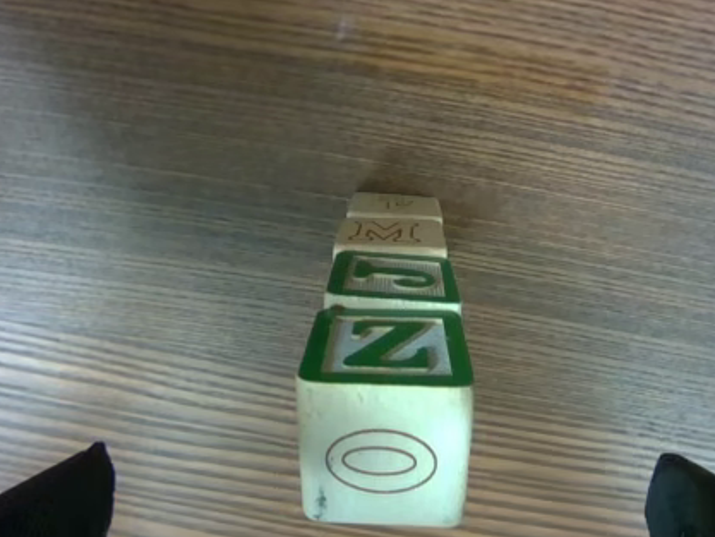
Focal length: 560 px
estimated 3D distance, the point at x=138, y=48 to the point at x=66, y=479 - 0.154 meters.
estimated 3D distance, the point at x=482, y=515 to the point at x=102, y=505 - 0.199 meters.
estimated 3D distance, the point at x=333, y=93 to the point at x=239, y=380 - 0.121 meters.
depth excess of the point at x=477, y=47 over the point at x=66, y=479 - 0.099 meters.
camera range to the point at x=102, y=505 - 0.094 meters.
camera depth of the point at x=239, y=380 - 0.233 meters.
